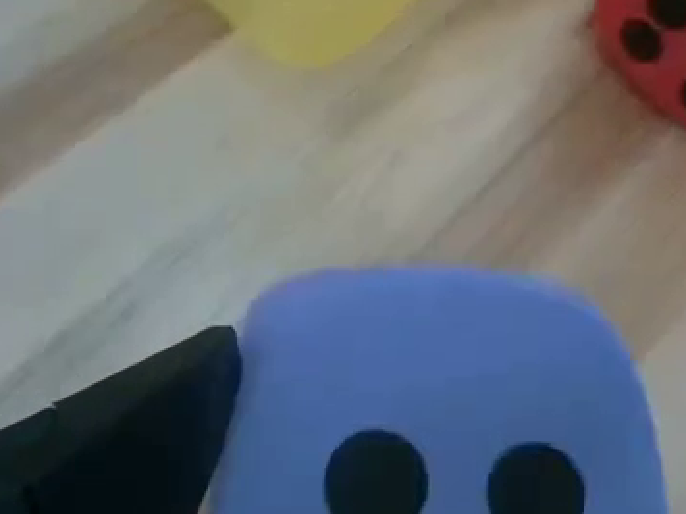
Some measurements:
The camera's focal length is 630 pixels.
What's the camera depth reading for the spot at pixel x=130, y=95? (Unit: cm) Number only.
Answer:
20.6
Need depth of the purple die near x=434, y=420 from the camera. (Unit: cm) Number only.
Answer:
11.6
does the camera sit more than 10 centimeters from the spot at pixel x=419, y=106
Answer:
yes
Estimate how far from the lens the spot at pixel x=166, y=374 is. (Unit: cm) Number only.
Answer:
8.9
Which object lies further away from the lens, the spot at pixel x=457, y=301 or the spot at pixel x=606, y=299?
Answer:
spot at pixel x=606, y=299
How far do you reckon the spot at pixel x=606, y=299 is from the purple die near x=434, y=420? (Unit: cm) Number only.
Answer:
11.0
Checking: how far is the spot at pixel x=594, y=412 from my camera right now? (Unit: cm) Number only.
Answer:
11.3
